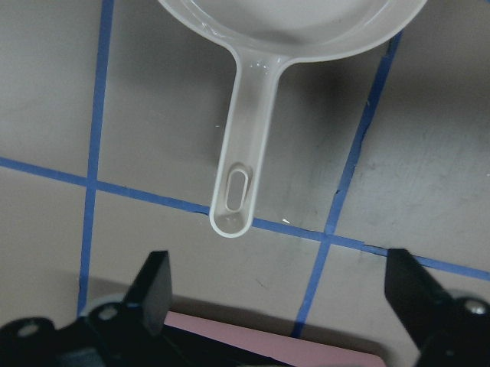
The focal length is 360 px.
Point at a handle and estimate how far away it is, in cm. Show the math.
Location: (259, 69)
Edge pixels: (222, 235), (261, 52)
Apparent size = √((261 − 222)² + (235 − 52)²) = 187 px
Physical size ≈ 15.3 cm
Distance from the camera = focal length × physical size ÷ apparent size = 360 × 15.3 ÷ 187 = 29.5 cm
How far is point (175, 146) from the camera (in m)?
0.34
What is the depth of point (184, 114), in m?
0.33
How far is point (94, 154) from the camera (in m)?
0.34
